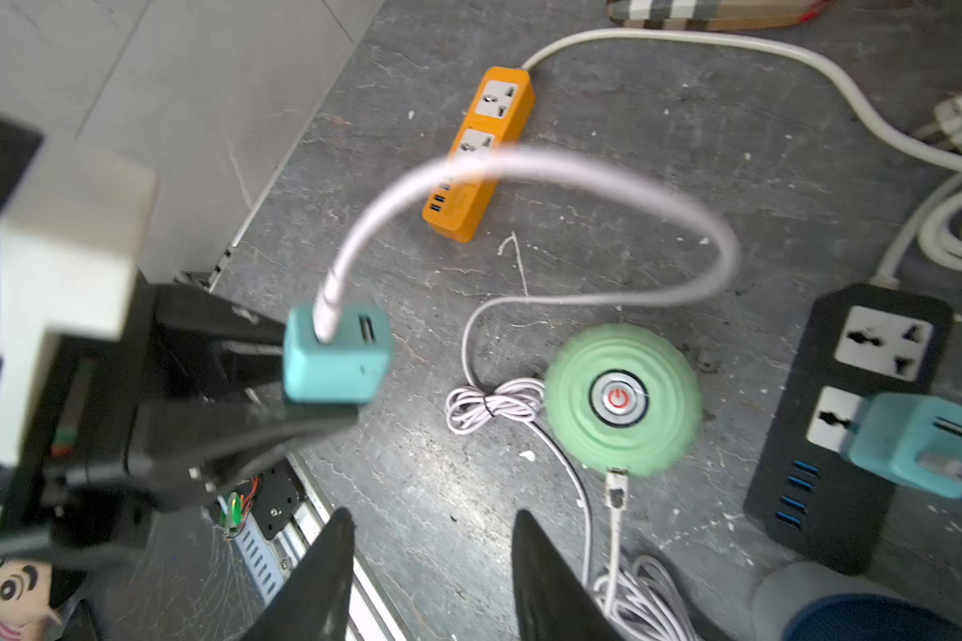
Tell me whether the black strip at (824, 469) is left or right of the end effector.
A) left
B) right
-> B)
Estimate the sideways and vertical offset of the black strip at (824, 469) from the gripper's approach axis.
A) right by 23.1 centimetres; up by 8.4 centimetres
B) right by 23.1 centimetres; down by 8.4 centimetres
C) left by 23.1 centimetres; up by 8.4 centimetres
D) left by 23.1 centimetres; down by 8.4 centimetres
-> B)
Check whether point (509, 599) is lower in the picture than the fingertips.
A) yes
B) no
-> A)
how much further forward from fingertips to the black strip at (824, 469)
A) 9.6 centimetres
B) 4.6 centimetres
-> A)
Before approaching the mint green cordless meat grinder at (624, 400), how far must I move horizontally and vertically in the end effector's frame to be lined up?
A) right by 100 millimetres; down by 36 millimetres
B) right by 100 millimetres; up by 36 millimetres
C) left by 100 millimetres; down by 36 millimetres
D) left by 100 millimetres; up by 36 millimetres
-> A)
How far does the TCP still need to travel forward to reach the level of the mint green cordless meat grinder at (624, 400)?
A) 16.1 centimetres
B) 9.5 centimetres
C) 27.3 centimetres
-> B)
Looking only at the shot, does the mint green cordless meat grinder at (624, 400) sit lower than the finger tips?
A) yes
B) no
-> B)
